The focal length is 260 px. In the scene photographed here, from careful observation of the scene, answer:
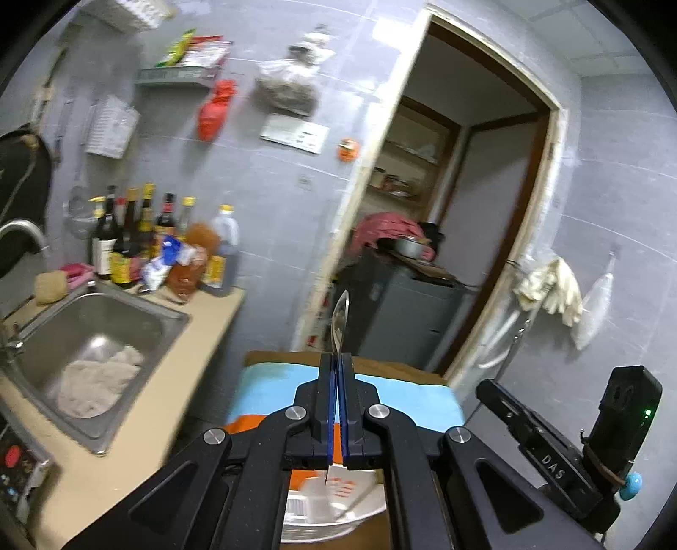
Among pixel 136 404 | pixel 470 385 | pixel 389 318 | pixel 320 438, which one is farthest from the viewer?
pixel 389 318

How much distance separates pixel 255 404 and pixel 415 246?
53.13 inches

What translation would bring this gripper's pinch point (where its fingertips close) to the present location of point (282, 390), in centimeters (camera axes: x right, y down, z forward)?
(-9.8, 14.5, 33.7)

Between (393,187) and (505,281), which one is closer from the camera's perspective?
(505,281)

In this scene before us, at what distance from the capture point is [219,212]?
2.295 feet

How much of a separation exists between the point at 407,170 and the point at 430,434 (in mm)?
2258

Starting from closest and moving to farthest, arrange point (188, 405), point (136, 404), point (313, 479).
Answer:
1. point (313, 479)
2. point (136, 404)
3. point (188, 405)

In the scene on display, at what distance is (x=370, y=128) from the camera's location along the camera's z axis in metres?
0.643

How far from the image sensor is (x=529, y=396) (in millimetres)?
742

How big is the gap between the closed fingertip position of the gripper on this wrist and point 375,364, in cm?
53.4

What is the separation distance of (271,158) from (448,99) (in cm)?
189.1

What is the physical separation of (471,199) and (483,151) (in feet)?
1.294

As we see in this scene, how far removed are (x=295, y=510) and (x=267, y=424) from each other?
1.010 feet

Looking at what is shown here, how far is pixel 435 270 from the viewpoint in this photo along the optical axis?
1.427 metres

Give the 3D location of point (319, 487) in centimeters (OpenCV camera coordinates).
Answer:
(-1.8, 23.5, 25.7)

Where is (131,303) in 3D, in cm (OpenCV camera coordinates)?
(-51.3, 1.9, 51.5)

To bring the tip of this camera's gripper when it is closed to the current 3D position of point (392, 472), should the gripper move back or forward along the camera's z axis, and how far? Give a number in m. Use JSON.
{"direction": "back", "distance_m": 0.077}

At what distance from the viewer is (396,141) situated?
1831mm

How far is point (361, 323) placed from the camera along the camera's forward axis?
1.454 metres

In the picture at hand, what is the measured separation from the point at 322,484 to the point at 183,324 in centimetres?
46.5

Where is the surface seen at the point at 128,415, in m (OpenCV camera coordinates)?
(-0.321, 0.187, 0.278)

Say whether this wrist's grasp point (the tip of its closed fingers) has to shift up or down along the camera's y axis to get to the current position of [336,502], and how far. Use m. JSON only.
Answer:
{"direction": "down", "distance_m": 0.245}

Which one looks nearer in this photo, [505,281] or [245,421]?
[245,421]

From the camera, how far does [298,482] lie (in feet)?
0.846

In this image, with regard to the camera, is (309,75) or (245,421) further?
(309,75)

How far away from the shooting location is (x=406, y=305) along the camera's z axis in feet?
4.273

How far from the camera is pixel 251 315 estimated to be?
841 mm
